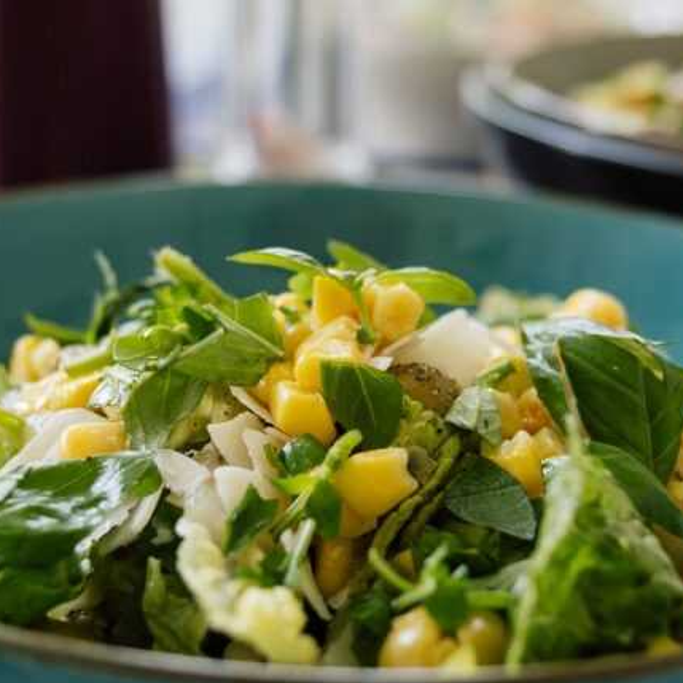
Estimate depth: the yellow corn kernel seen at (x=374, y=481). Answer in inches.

13.5 in

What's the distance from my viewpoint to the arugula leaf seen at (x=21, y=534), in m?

0.332 m

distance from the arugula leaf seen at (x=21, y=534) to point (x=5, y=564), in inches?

0.2 in

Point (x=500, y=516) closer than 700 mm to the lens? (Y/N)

Y

